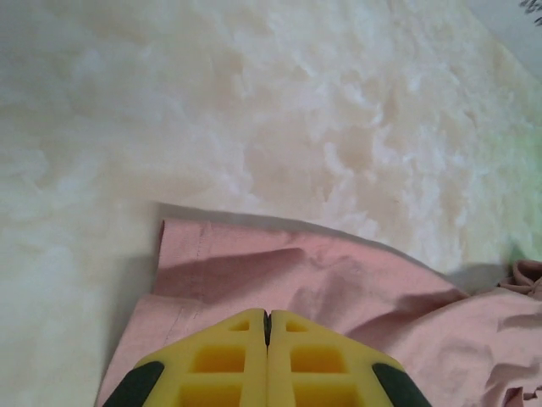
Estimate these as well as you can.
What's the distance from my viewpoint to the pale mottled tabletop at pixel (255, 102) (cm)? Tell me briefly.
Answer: The distance from the camera to the pale mottled tabletop at pixel (255, 102) is 20.3 cm.
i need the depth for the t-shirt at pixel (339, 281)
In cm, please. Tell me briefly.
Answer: The camera is separated from the t-shirt at pixel (339, 281) by 22.5 cm.
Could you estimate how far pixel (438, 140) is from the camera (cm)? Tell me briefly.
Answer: The estimated depth of pixel (438, 140) from the camera is 30.6 cm.
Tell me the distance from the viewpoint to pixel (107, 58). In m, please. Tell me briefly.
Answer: Along the camera's viewing axis, pixel (107, 58) is 0.160 m out.
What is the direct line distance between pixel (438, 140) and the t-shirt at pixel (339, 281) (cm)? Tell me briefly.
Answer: Measured in 3D, the distance from pixel (438, 140) to the t-shirt at pixel (339, 281) is 17.6 cm.
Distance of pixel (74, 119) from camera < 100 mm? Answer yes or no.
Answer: No.
